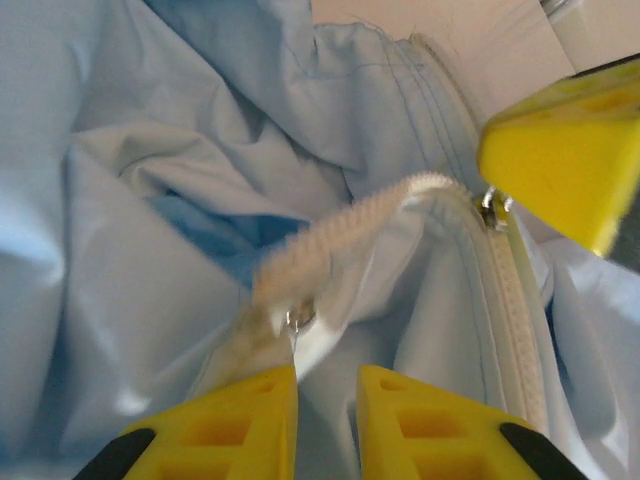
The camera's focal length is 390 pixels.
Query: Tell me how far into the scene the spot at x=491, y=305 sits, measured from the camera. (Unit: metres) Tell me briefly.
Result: Estimated at 0.114 m.
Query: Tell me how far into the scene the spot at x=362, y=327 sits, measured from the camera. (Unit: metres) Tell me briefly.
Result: Estimated at 0.142 m.
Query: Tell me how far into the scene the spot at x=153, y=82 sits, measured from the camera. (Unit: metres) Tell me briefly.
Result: Estimated at 0.172 m.
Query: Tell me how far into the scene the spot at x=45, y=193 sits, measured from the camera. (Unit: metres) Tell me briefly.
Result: Estimated at 0.101 m.
